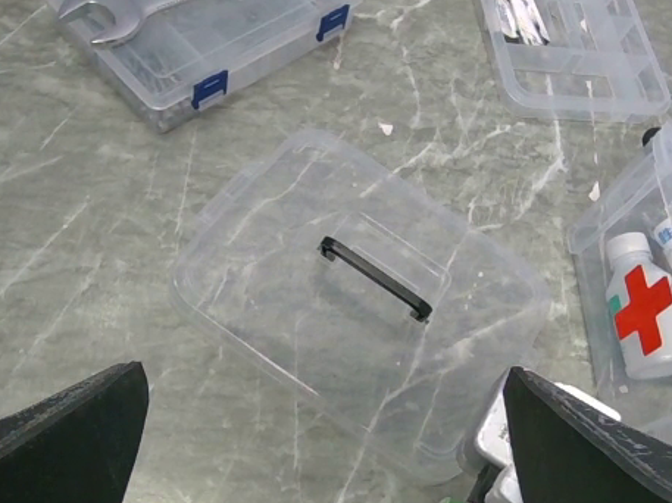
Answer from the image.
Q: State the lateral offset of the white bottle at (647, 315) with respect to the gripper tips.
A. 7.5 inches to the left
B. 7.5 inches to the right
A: B
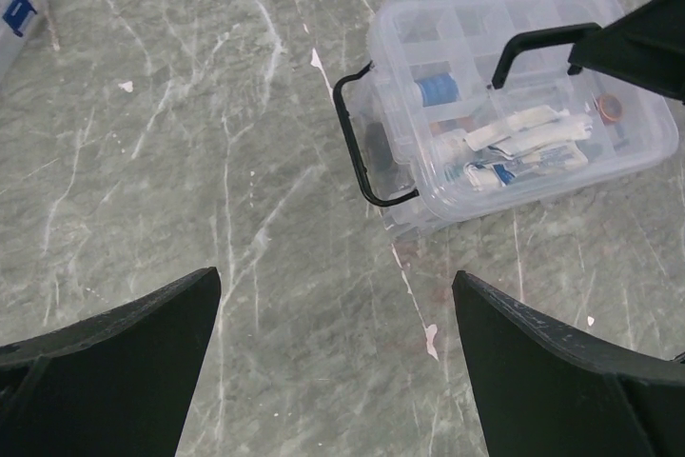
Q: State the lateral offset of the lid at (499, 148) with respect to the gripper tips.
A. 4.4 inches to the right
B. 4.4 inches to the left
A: A
